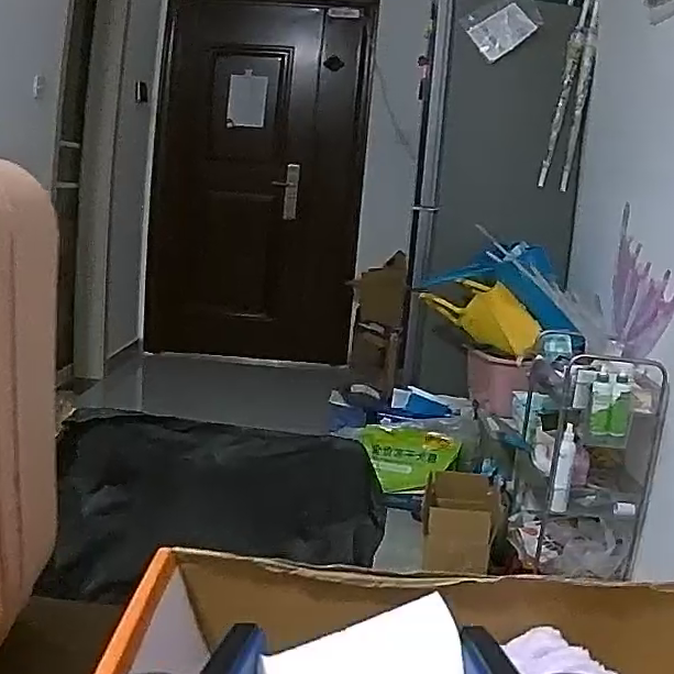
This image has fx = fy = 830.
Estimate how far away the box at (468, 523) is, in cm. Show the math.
Physical size ≈ 19.5 cm
Edge pixels: (422, 523), (499, 523)
Size in the image = 499 - 422 = 77 px
Depth = focal length * physical size / size in the image = 830 * 19.5 / 77 = 210.2 cm
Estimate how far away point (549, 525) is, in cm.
199.8
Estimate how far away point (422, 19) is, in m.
4.166
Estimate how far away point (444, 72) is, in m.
2.651
